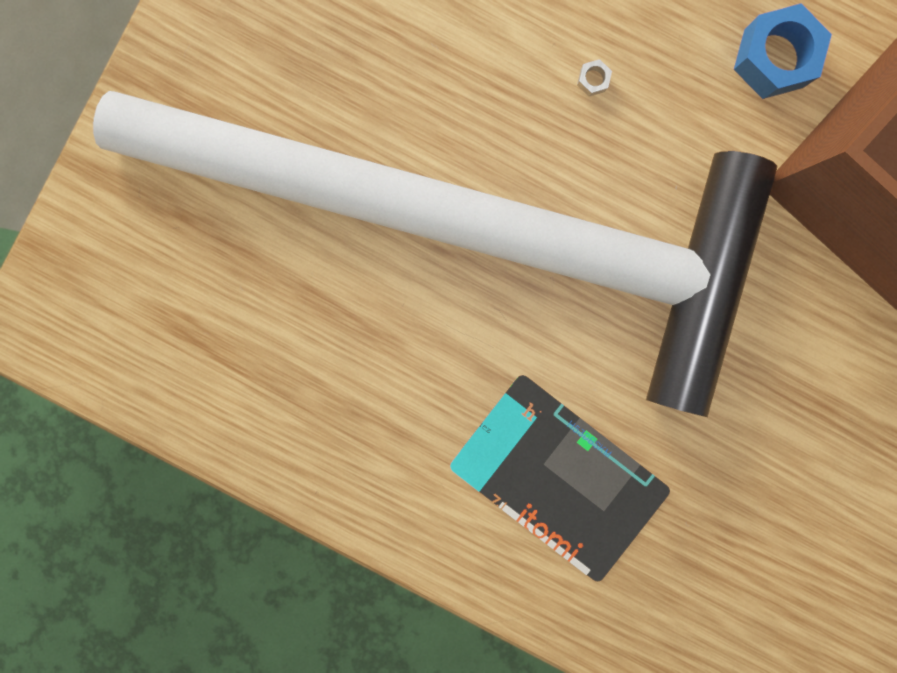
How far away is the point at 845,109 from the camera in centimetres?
33.0

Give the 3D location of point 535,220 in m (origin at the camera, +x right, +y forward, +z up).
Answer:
(0.036, 0.331, 0.048)

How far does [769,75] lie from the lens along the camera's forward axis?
337 mm

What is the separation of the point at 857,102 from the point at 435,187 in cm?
17.4

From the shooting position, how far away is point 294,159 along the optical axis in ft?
1.081

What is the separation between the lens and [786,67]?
354 millimetres

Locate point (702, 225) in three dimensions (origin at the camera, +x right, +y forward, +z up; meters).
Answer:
(0.107, 0.336, 0.047)

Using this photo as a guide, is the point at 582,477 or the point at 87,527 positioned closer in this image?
the point at 582,477

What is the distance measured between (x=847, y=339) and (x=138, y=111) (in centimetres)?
32.2

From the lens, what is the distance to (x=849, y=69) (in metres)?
0.354

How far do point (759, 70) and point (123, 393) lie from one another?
0.310 metres

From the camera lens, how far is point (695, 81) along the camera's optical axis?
1.162 feet

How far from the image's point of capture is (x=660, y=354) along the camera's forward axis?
0.341 m

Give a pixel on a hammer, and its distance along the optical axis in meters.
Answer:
[493,224], 0.330 meters

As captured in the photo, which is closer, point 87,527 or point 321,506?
point 321,506

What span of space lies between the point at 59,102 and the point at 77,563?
2.082ft

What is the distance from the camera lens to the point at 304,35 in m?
0.354

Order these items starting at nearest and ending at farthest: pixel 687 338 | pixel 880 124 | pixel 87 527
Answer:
1. pixel 880 124
2. pixel 687 338
3. pixel 87 527
